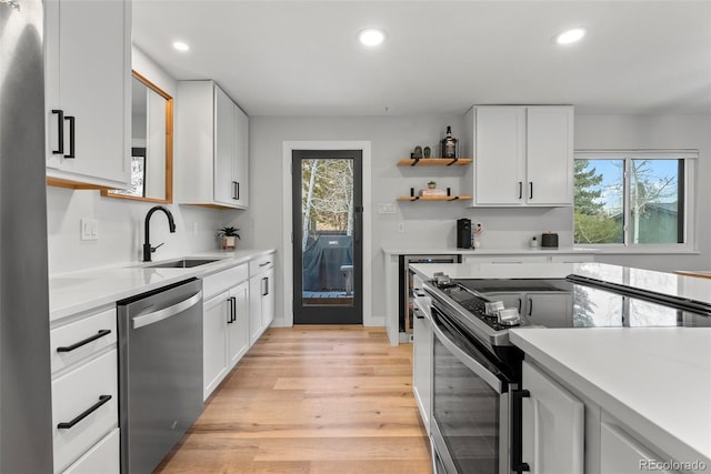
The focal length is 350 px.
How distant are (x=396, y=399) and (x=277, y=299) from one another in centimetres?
203

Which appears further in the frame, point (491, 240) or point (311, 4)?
point (491, 240)

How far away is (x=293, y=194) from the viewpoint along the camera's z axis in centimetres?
400

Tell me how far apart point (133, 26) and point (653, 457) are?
2.89 metres

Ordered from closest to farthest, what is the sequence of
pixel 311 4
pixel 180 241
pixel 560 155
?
1. pixel 311 4
2. pixel 180 241
3. pixel 560 155

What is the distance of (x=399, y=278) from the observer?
349 cm

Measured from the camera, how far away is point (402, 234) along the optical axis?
398 centimetres

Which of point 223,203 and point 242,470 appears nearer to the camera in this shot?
point 242,470

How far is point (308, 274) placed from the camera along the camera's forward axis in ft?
13.2

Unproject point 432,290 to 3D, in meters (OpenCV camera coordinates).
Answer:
(0.31, 0.22, 1.43)

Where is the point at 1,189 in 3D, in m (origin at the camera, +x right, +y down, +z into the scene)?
(-0.68, -0.09, 0.68)

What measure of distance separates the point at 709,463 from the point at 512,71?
3.08 m

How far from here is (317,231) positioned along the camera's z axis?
401 cm

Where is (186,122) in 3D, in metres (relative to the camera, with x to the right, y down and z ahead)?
(-1.42, -0.96, 2.96)

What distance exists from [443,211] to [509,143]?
37.7 inches

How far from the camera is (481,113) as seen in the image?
141 inches

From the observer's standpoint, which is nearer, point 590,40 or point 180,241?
point 590,40

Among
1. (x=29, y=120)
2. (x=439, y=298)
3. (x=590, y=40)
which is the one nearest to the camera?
(x=29, y=120)

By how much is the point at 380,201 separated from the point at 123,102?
8.77 ft

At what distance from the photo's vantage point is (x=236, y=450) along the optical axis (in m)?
1.80

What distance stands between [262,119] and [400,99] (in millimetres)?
1575

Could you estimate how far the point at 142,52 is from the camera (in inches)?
97.3

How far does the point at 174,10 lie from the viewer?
2.02 meters
